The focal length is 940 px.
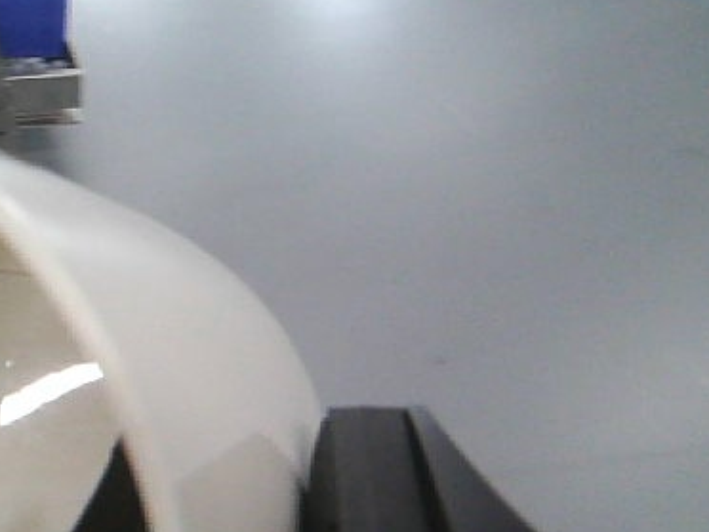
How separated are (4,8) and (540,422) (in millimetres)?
1114

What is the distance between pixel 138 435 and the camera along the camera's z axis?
0.268 feet

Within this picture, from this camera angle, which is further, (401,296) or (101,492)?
(401,296)

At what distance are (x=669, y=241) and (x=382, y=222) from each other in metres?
0.48

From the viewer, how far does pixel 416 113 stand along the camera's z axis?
188.8 centimetres

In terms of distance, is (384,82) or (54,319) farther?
(384,82)

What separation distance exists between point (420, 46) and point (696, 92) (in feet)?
1.88

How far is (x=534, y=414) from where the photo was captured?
4.476ft

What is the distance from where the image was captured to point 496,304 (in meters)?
1.51

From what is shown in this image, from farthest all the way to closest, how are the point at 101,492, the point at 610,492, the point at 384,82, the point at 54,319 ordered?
the point at 384,82
the point at 610,492
the point at 54,319
the point at 101,492

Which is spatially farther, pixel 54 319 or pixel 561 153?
pixel 561 153

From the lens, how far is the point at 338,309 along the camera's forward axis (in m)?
1.49

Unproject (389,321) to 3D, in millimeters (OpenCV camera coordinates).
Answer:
(55, 85, 1476)

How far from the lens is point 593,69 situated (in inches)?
79.78

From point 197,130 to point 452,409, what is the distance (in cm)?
79.4

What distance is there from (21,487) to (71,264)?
0.311 ft

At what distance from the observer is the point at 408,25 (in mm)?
2142

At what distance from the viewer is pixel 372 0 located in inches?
87.63

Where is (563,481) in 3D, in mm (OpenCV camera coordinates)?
(274, 284, 1289)

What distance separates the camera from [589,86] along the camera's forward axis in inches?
77.86

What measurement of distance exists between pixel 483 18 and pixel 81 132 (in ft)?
3.16

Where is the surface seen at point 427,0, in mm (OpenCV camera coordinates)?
(175, -632, 2225)

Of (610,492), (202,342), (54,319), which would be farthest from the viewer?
(610,492)
